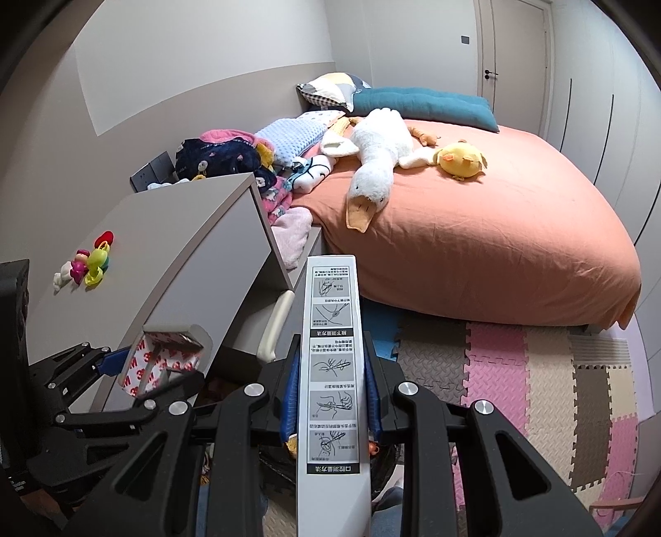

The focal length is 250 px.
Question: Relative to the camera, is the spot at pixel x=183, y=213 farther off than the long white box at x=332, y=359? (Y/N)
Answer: Y

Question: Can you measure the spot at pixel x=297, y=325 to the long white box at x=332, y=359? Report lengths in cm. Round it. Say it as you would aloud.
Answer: sixty-one centimetres

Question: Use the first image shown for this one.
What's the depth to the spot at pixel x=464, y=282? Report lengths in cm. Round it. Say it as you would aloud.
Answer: eighty centimetres

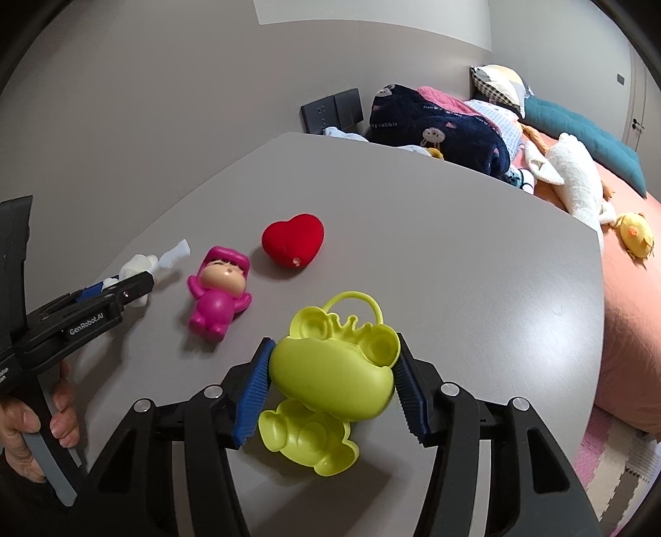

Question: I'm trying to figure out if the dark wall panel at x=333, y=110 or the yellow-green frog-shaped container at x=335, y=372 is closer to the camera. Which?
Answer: the yellow-green frog-shaped container

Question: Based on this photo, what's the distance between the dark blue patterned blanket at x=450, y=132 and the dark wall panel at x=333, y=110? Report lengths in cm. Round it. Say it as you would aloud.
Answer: twenty-four centimetres

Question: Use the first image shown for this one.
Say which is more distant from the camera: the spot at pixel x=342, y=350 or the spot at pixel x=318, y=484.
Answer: the spot at pixel x=342, y=350

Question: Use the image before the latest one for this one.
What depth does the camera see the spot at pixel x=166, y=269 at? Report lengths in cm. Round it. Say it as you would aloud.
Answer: twenty-six centimetres

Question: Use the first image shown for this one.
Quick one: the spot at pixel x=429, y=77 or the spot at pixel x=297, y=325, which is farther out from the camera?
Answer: the spot at pixel x=429, y=77

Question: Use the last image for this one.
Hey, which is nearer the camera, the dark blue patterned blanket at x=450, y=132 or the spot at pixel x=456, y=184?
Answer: the spot at pixel x=456, y=184

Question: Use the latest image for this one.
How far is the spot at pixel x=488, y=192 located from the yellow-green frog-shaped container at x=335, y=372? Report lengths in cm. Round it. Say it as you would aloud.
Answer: twenty-four centimetres

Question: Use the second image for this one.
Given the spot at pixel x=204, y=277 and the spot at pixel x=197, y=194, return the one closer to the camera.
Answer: the spot at pixel x=204, y=277

